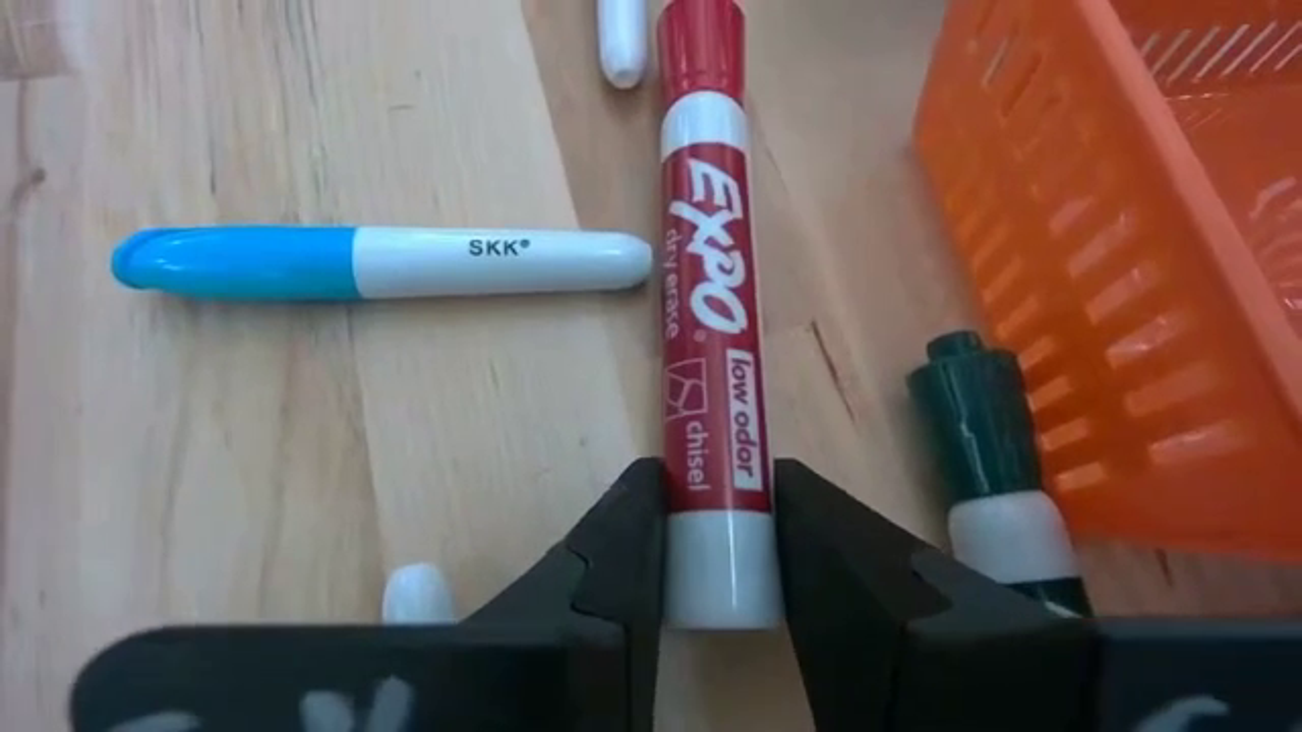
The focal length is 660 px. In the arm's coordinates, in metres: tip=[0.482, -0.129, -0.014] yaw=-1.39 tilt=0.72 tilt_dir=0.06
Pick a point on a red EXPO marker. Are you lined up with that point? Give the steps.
Red EXPO marker: at (700, 306)
Spot straight below the gripper: (716, 480)
Gap right in the picture ≈ -0.005 m
Gap up in the picture ≈ 0.024 m
Picture right, in the arm's axes = (cos(yaw), sin(yaw)) = (cos(-1.39), sin(-1.39)) = (0.180, -0.984)
Picture up, in the arm's axes = (-sin(yaw), cos(yaw)) = (0.984, 0.180)
Move = gap right * picture right + gap up * picture up = -0.005 * (0.180, -0.984) + 0.024 * (0.984, 0.180) = (0.023, 0.009) m
Goal = tip + move = (0.482, -0.129) + (0.023, 0.009) = (0.505, -0.120) m
Distance to move = sqrt(0.023^2 + 0.009^2) = 0.025 m
Lined up (within 0.02 m)? 0.025 >= 0.02, so no
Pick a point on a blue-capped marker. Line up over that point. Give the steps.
Blue-capped marker: at (377, 259)
Spot straight below the gripper: (716, 480)
Gap right in the picture ≈ -0.057 m
Gap up in the picture ≈ 0.033 m
Picture right, in the arm's axes = (cos(yaw), sin(yaw)) = (cos(-1.39), sin(-1.39)) = (0.180, -0.984)
Picture up, in the arm's axes = (-sin(yaw), cos(yaw)) = (0.984, 0.180)
Move = gap right * picture right + gap up * picture up = -0.057 * (0.180, -0.984) + 0.033 * (0.984, 0.180) = (0.022, 0.062) m
Goal = tip + move = (0.482, -0.129) + (0.022, 0.062) = (0.504, -0.067) m
Distance to move = sqrt(0.022^2 + 0.062^2) = 0.066 m
Already lined up (within 0.02 m)? 0.066 >= 0.02, so no
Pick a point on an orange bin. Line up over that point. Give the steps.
Orange bin: at (1140, 265)
Spot straight below the gripper: (716, 480)
Gap right in the picture ≈ 0.044 m
Gap up in the picture ≈ 0.019 m
Picture right, in the arm's axes = (cos(yaw), sin(yaw)) = (cos(-1.39), sin(-1.39)) = (0.180, -0.984)
Picture up, in the arm's axes = (-sin(yaw), cos(yaw)) = (0.984, 0.180)
Move = gap right * picture right + gap up * picture up = 0.044 * (0.180, -0.984) + 0.019 * (0.984, 0.180) = (0.027, -0.040) m
Goal = tip + move = (0.482, -0.129) + (0.027, -0.040) = (0.509, -0.169) m
Distance to move = sqrt(0.027^2 + (-0.040)^2) = 0.048 m
Already lined up (within 0.02 m)? 0.048 >= 0.02, so no
